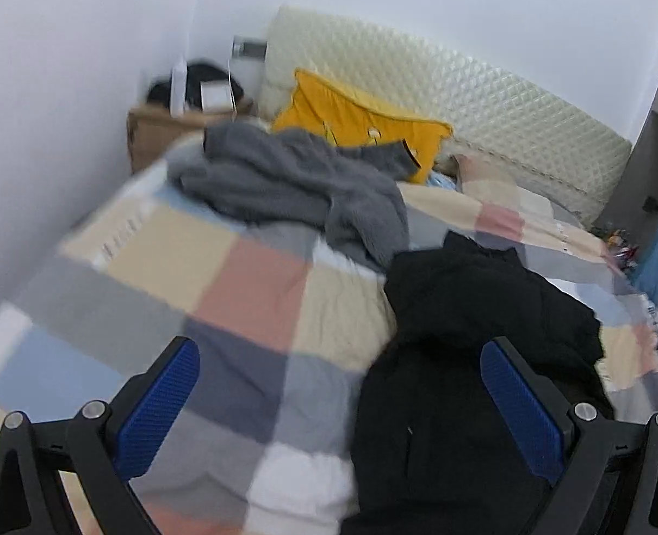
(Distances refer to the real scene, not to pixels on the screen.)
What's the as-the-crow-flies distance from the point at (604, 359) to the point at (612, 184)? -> 106.9 cm
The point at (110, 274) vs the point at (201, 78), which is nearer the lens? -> the point at (110, 274)
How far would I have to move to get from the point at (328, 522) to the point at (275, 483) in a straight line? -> 8.3 cm
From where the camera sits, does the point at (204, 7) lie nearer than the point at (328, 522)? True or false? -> false
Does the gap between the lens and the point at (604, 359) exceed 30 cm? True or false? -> true
